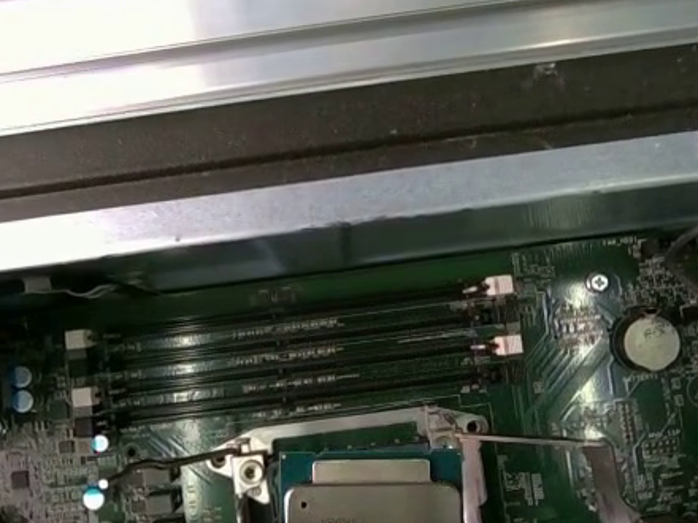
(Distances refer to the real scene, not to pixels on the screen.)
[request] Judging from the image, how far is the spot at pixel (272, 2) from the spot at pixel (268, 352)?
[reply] I'd say 0.151 m.
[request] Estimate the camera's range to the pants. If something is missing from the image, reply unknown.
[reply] unknown
